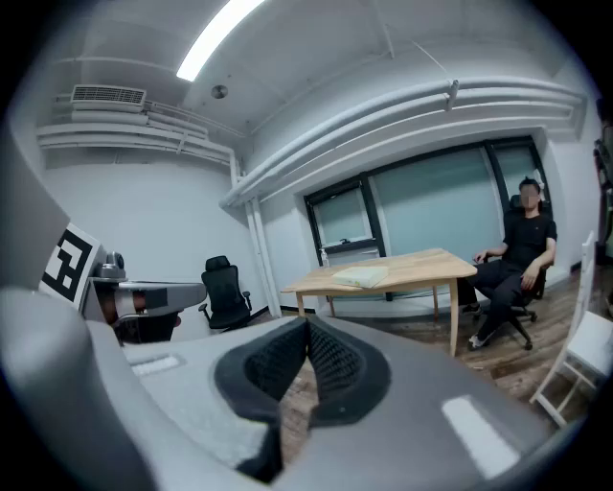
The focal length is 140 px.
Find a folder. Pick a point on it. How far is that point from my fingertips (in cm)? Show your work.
Where the fingertips would meet: at (297, 313), depth ≈ 10.7 cm
Folder: at (359, 278), depth ≈ 85.2 cm
Ahead = object depth - fingertip depth = 85.2 - 10.7 = 74.5 cm
Right of the fingertips ≈ 33.3 cm
Down from the fingertips ≈ 15.2 cm
Straight-line distance = sqrt(ahead^2 + right^2 + down^2) = sqrt(74.5^2 + 33.3^2 + 15.2^2) = 83.0 cm
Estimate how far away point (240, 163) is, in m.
2.38
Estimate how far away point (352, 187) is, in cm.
181.9
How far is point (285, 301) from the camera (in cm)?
238.1
